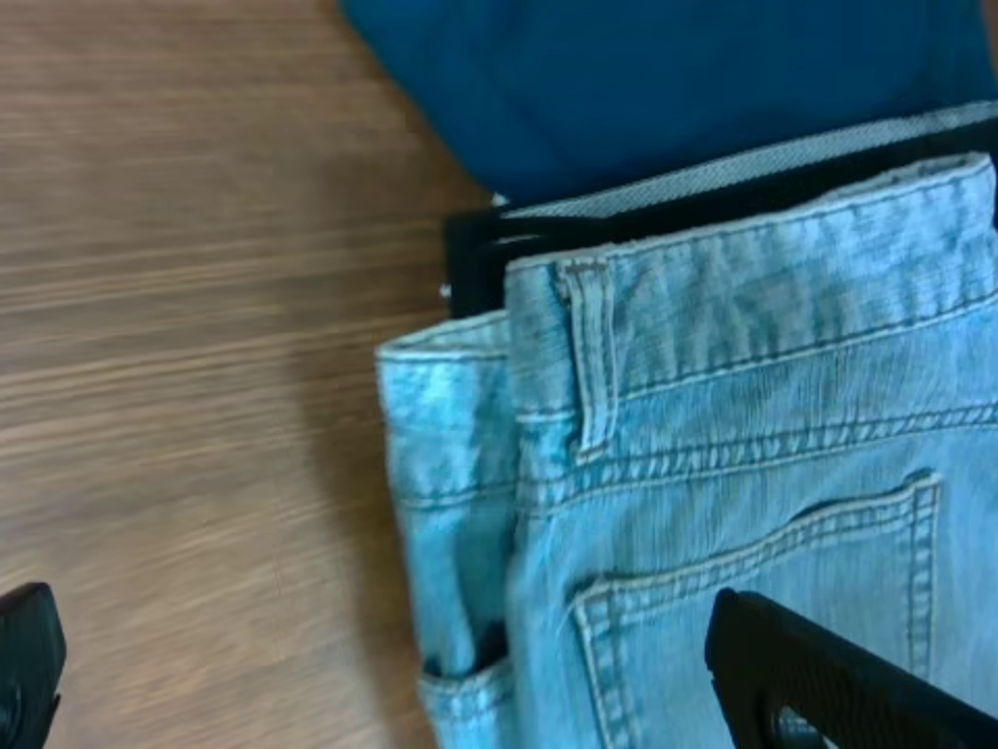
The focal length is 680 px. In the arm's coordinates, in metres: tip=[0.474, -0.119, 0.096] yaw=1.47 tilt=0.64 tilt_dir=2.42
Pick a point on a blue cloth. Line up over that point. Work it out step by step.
Blue cloth: at (583, 94)
Going straight down, the gripper lands at: (252, 521)
Gap right in the picture ≈ 0.086 m
Gap up in the picture ≈ 0.124 m
Picture right, in the arm's axes = (cos(yaw), sin(yaw)) = (cos(1.47), sin(1.47)) = (0.101, 0.995)
Picture up, in the arm's axes = (-sin(yaw), cos(yaw)) = (-0.995, 0.101)
Move = gap right · picture right + gap up · picture up = 0.086 · (0.101, 0.995) + 0.124 · (-0.995, 0.101) = (-0.115, 0.098) m
Goal = tip + move = (0.474, -0.119) + (-0.115, 0.098) = (0.359, -0.021) m
Length of the move = √((-0.115)² + 0.098²) = 0.151 m
Lined up before moving (within 0.02 m)? 0.151 ≥ 0.02, so no
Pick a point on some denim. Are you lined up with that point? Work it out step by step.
Denim: at (726, 417)
Going straight down, the gripper lands at: (252, 521)
Gap right in the picture ≈ 0.117 m
Gap up in the picture ≈ 0.030 m
Picture right, in the arm's axes = (cos(yaw), sin(yaw)) = (cos(1.47), sin(1.47)) = (0.101, 0.995)
Picture up, in the arm's axes = (-sin(yaw), cos(yaw)) = (-0.995, 0.101)
Move = gap right · picture right + gap up · picture up = 0.117 · (0.101, 0.995) + 0.030 · (-0.995, 0.101) = (-0.018, 0.119) m
Goal = tip + move = (0.474, -0.119) + (-0.018, 0.119) = (0.456, 0.000) m
Length of the move = √((-0.018)² + 0.119²) = 0.120 m
Lined up (within 0.02 m)? 0.120 ≥ 0.02, so no
